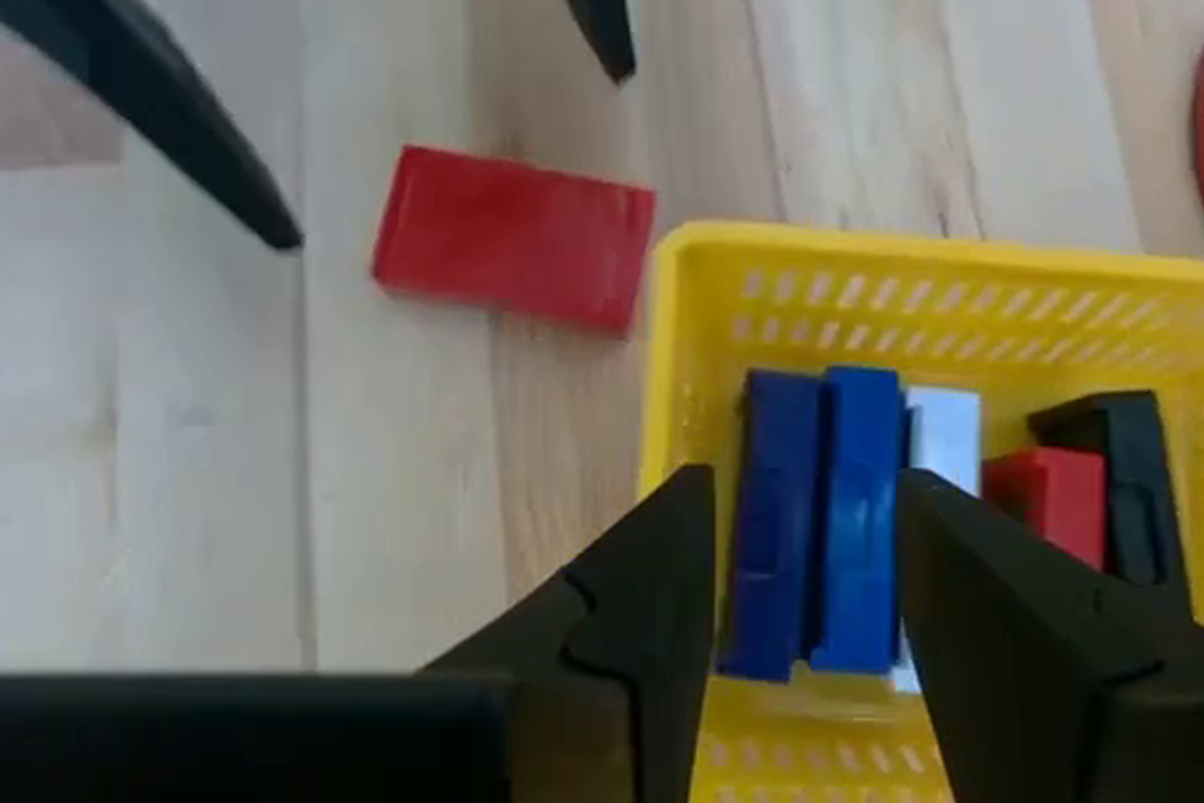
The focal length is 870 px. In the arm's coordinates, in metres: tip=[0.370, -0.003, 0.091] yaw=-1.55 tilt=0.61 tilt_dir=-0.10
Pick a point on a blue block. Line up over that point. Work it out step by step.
Blue block: pixel (782, 394)
Going straight down, the gripper lands at: (752, 531)
Gap right in the image: about 0.007 m
Gap up in the image: about 0.028 m
Image right, in the arm's axes = (cos(yaw), sin(yaw)) = (cos(-1.55), sin(-1.55)) = (0.021, -1.000)
Image up, in the arm's axes = (-sin(yaw), cos(yaw)) = (1.000, 0.021)
Move = gap right * image right + gap up * image up = 0.007 * (0.021, -1.000) + 0.028 * (1.000, 0.021) = (0.028, -0.006) m
Goal = tip + move = (0.370, -0.003) + (0.028, -0.006) = (0.398, -0.009) m
Length of the move = sqrt(0.028^2 + (-0.006)^2) = 0.029 m
Lined up before moving (within 0.02 m)? 0.029 >= 0.02, so no
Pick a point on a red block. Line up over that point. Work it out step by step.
Red block: pixel (508, 235)
Going straight down, the gripper lands at: (752, 531)
Gap right in the image: about -0.055 m
Gap up in the image: about 0.069 m
Image right, in the arm's axes = (cos(yaw), sin(yaw)) = (cos(-1.55), sin(-1.55)) = (0.021, -1.000)
Image up, in the arm's axes = (-sin(yaw), cos(yaw)) = (1.000, 0.021)
Move = gap right * image right + gap up * image up = -0.055 * (0.021, -1.000) + 0.069 * (1.000, 0.021) = (0.068, 0.056) m
Goal = tip + move = (0.370, -0.003) + (0.068, 0.056) = (0.438, 0.053) m
Length of the move = sqrt(0.068^2 + 0.056^2) = 0.088 m
Lined up before moving (within 0.02 m)? 0.088 >= 0.02, so no
